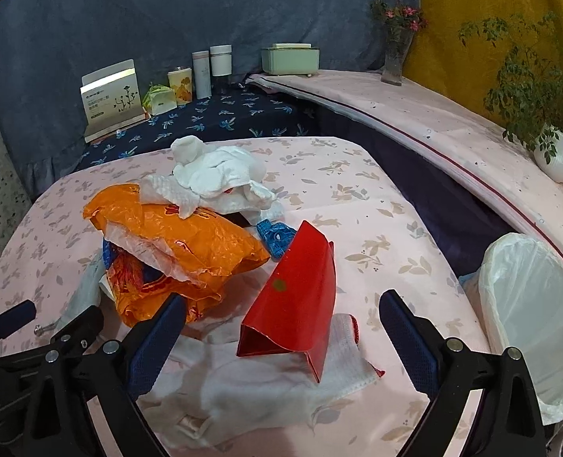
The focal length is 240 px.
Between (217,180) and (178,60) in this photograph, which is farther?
(178,60)

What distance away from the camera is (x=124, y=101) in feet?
2.076

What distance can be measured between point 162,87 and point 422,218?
92.1cm

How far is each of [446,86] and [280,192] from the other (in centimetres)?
105.5

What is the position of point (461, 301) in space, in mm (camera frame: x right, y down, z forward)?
(163, 67, 170)

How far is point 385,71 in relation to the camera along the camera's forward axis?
2.750 feet

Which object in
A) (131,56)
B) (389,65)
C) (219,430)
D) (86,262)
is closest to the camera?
(219,430)

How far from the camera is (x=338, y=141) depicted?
0.416 metres

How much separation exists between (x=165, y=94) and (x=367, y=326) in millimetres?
851

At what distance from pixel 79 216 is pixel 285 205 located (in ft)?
0.982

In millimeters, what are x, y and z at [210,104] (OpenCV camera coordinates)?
(-236, -409, 713)

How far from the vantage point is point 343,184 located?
0.299 m

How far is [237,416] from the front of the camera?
4.70 inches

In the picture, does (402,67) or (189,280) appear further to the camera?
(402,67)

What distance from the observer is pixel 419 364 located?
0.066 meters

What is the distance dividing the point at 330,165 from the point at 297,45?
647 millimetres

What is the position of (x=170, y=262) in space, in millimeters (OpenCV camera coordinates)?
(-61, 19, 124)

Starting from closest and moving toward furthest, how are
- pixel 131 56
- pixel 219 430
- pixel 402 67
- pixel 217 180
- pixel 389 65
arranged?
pixel 219 430, pixel 217 180, pixel 131 56, pixel 389 65, pixel 402 67

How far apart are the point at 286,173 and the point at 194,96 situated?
712 mm

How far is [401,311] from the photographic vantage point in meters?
0.087

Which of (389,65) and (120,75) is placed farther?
(389,65)

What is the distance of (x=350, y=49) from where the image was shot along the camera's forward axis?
2.877ft

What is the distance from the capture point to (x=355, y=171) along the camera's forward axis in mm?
323
